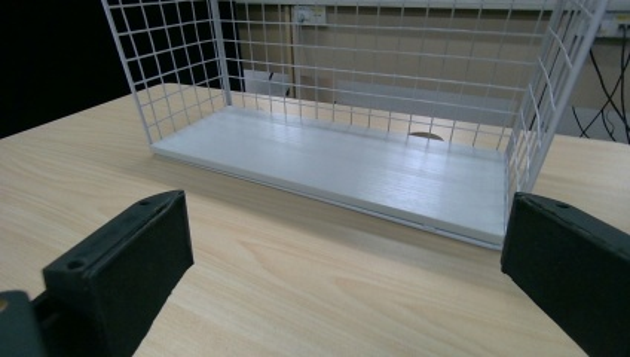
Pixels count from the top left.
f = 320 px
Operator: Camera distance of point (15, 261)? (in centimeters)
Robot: About 26.0 centimeters
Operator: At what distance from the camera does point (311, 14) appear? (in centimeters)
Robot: About 159.4 centimeters
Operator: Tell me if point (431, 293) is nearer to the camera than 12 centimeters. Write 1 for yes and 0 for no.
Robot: 0
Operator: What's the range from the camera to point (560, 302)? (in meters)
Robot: About 0.076 meters
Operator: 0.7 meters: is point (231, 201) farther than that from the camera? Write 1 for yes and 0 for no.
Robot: 0
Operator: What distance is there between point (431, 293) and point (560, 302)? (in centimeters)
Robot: About 15.8 centimeters
